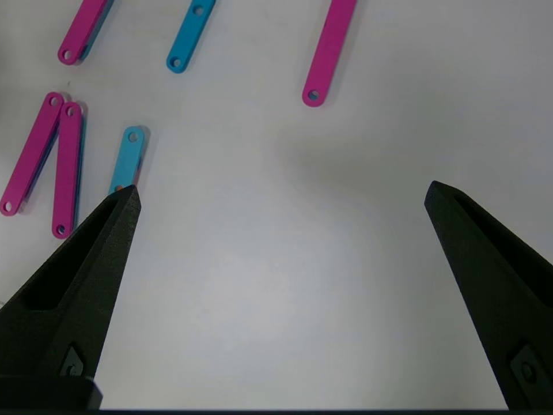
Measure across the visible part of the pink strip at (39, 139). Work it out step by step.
Real size ≈ 12.9 cm
Endpoints: (7, 215), (59, 94)
Size in the image = √((59 − 7)² + (215 − 94)²) = 132 px
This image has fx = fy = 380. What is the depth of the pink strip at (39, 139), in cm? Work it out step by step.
Distance from the camera = focal length × real size / size in the image = 380 × 12.9 / 132 = 37.1 cm
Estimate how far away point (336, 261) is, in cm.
31.9
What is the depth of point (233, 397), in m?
0.333
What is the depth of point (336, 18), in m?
0.310
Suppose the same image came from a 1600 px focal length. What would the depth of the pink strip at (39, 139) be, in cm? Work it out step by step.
Distance from the camera = focal length × real size / size in the image = 1600 × 12.9 / 132 = 156.4 cm
